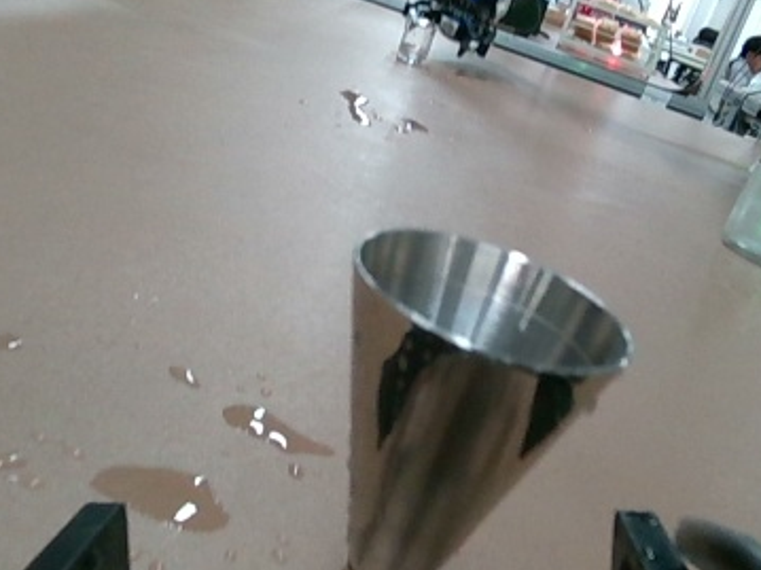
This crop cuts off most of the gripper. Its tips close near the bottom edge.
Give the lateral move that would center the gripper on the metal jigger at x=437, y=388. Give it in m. right 0.013
